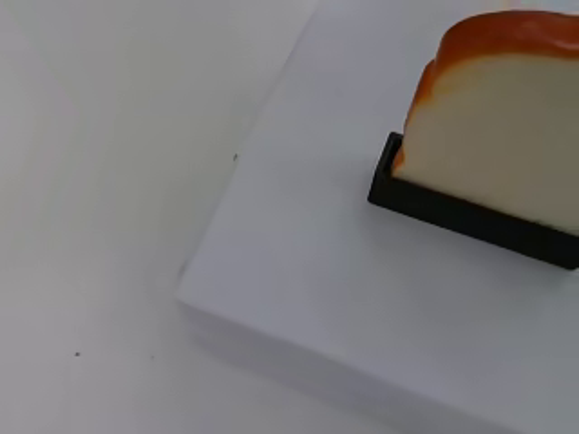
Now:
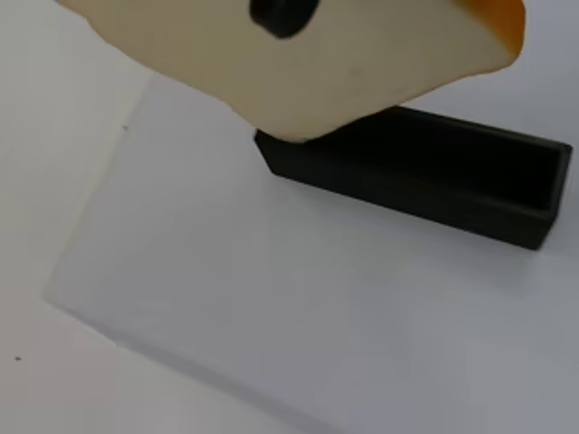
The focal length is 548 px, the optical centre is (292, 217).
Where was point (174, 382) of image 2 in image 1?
[242, 374]
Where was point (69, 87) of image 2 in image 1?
[117, 102]
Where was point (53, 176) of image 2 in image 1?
[107, 185]
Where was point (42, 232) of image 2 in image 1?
[101, 237]
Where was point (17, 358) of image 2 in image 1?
[85, 355]
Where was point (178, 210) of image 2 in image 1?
[290, 229]
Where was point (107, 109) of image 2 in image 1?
[157, 126]
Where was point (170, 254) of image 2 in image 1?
[288, 265]
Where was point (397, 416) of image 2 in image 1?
[483, 394]
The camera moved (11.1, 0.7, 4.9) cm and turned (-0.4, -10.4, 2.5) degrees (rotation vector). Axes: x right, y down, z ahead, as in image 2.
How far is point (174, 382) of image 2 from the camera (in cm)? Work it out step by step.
Same point in image 1: (242, 374)
Lens distortion: small
With the camera's turn undone = (242, 374) rotated by (0.4, 10.4, -2.5) degrees = (349, 370)
Disparity in x = 349 - 174 = 175 px
Pixels from centre = 349 - 292 = 57 px
Depth = (focal length * move right - pixels from centre * move ahead) / disparity = (548 * 11.1 - 57 * 4.9) / 175 = (6082.8 - 279.3) / 175 = 5803.5 / 175 = 33.2 cm
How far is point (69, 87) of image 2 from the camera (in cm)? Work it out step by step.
Same point in image 1: (117, 102)
Lens distortion: small
With the camera's turn undone = (117, 102) rotated by (0.4, 10.4, -2.5) degrees = (217, 108)
Disparity in x = 217 - 69 = 148 px
Pixels from centre = 217 - 292 = -75 px
Depth = (focal length * move right - pixels from centre * move ahead) / disparity = (548 * 11.1 - (-75) * 4.9) / 148 = (6082.8 - (-367.5)) / 148 = 6450.3 / 148 = 43.6 cm
